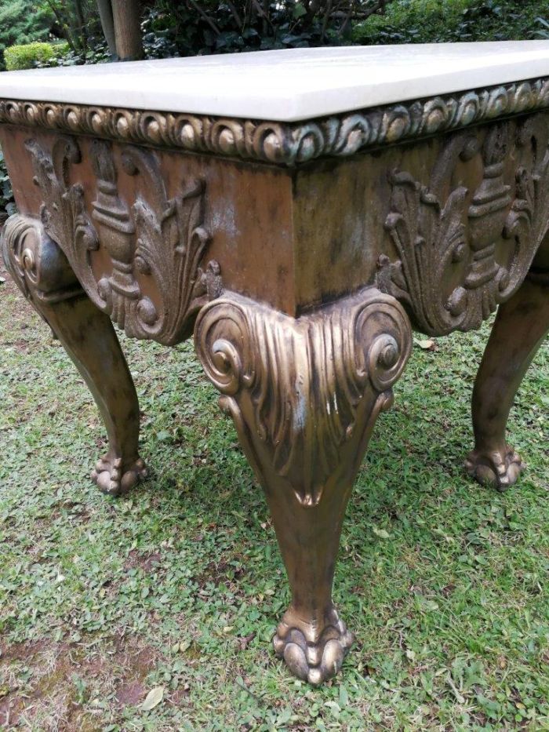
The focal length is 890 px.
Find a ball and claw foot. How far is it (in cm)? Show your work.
Pixel: (314, 650)
Endpoints: (273, 644), (347, 651)
Apparent size = sqrt((347 - 273)^2 + (651 - 644)^2) = 74 px
Real size: about 9.0 cm
Distance from the camera = focal length * real size / apparent size = 890 * 9.0 / 74 = 108.2 cm
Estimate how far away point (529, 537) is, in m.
1.279
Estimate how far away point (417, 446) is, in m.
1.483
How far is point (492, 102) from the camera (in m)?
0.862
